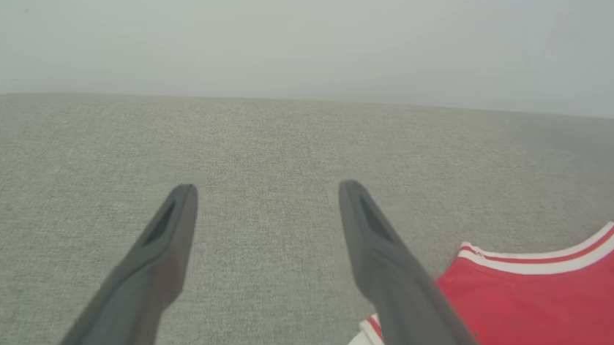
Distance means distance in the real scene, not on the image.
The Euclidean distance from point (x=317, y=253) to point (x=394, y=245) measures 156 mm.
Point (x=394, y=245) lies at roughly 82 mm from the camera.
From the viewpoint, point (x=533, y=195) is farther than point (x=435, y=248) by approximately 62 mm.
